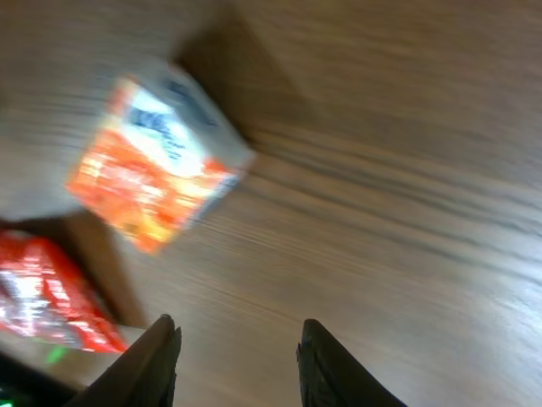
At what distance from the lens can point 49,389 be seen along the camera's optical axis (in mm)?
386

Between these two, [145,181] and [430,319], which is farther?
[430,319]

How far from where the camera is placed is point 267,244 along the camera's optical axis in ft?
0.587

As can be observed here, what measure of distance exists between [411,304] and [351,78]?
0.103 m

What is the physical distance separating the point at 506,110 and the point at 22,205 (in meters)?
0.269

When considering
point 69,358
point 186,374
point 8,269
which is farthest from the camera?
point 69,358

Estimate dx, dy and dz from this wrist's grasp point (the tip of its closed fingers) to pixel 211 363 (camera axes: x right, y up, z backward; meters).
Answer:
(-0.032, -0.076, -0.157)

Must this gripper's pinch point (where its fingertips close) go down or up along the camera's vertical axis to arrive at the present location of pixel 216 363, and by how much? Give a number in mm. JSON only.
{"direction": "down", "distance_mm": 75}

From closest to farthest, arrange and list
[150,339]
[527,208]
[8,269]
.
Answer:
1. [150,339]
2. [527,208]
3. [8,269]

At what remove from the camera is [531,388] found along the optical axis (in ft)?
0.560

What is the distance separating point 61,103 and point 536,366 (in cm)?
24.7

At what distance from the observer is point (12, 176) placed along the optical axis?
0.220 m

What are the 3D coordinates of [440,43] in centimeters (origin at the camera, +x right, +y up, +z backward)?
(5.1, 4.8, -11.4)

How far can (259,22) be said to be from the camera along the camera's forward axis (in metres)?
0.127

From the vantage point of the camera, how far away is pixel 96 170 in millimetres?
151

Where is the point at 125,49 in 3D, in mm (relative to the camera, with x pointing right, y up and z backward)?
(-61, 65, -148)

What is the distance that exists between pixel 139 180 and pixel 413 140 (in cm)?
10.6

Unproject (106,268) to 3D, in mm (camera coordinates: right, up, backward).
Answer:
(-110, -44, -236)

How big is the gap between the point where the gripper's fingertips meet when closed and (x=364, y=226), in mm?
82

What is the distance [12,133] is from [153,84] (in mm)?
130

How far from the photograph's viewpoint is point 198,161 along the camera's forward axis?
133 mm

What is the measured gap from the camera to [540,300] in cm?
14.8

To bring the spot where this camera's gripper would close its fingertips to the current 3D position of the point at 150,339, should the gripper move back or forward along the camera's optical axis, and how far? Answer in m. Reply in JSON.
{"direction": "back", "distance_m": 0.019}

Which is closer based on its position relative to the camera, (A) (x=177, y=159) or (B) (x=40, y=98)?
(A) (x=177, y=159)

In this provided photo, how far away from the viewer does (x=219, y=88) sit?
0.474 ft

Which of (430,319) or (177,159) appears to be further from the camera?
(430,319)

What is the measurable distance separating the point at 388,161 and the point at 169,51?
0.095 m
